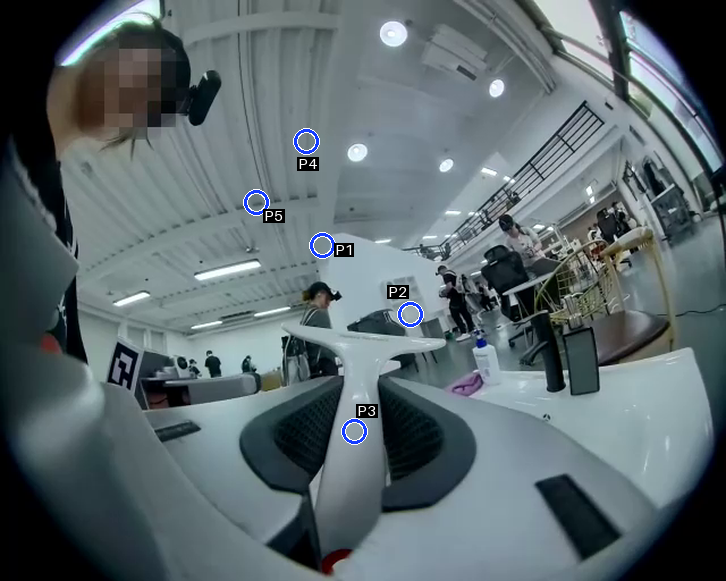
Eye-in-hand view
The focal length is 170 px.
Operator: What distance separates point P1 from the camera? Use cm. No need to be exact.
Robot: 278 cm
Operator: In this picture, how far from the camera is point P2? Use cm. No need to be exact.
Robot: 391 cm
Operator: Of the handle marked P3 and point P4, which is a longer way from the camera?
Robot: Point P4
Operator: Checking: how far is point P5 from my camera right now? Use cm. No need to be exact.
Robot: 178 cm
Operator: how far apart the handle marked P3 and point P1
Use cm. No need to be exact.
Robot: 291 cm
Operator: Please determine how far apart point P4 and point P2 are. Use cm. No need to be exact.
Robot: 369 cm
